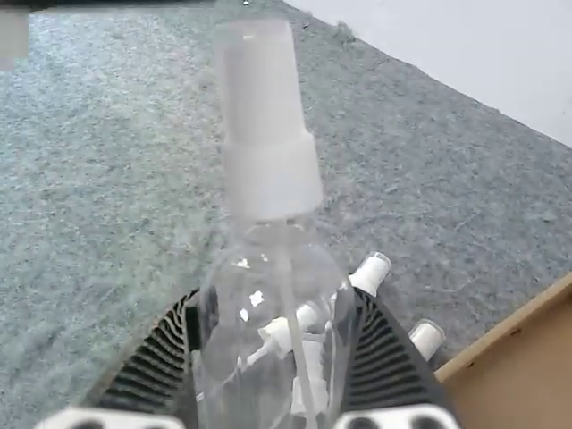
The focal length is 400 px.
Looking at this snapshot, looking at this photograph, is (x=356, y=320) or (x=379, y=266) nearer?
(x=356, y=320)

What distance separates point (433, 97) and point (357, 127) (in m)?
0.094

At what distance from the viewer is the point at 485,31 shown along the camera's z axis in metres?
0.374

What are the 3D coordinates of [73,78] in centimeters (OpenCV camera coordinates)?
(-20.3, -12.6, 37.3)

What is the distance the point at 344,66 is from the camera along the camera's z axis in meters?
0.410

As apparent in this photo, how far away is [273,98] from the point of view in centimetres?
9.8

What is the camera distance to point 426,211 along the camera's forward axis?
0.996 ft

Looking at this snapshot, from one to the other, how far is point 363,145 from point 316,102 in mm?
65

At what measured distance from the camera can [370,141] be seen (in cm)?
34.5

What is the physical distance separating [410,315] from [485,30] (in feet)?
0.924

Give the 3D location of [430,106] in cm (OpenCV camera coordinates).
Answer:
(12.9, -10.2, 38.2)

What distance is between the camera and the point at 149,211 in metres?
0.289

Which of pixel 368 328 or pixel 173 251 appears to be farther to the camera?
pixel 173 251

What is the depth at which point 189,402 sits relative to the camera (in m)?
0.083

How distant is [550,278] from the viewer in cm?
27.6

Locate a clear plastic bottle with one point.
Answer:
(268, 295)

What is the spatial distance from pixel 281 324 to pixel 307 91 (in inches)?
12.16
